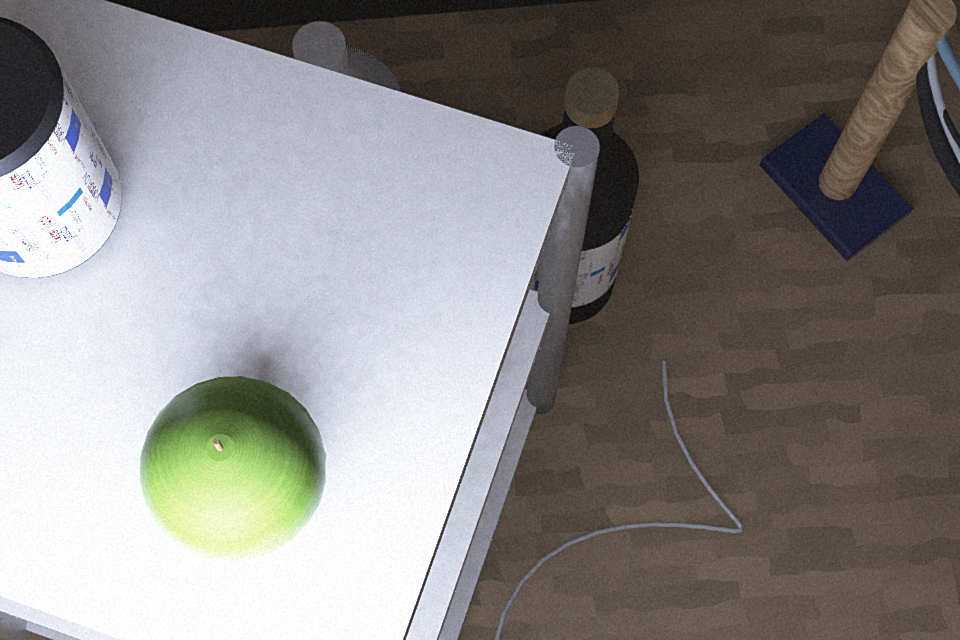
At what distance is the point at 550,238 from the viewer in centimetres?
78.5

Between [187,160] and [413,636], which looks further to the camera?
[413,636]

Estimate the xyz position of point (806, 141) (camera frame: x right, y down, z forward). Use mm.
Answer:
(251, -137, 1156)

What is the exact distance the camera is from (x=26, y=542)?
63.6 centimetres

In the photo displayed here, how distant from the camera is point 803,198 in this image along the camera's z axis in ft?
3.741

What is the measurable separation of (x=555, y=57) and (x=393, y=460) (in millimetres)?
618

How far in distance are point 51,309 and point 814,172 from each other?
26.08 inches

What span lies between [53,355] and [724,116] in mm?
664

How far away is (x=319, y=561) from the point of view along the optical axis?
0.634m

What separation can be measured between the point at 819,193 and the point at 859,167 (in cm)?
6.1

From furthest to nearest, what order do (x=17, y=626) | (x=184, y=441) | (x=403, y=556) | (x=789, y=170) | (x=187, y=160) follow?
(x=789, y=170) → (x=17, y=626) → (x=187, y=160) → (x=403, y=556) → (x=184, y=441)

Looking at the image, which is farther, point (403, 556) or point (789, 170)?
point (789, 170)

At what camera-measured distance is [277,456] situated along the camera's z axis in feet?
1.911

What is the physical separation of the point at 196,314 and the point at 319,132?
0.103 meters

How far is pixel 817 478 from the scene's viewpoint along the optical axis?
1.085m

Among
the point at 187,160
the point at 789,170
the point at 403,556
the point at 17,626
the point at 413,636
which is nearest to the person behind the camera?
the point at 403,556

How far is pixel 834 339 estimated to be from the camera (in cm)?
112.0

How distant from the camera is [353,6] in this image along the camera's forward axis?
1.492 meters

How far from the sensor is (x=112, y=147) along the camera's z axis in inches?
27.39

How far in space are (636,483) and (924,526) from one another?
0.207 m

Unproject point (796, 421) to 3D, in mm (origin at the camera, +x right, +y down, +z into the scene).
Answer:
(232, 74, 1099)

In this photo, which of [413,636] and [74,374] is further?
[413,636]

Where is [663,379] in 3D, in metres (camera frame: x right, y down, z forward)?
(0.135, 0.044, 1.107)
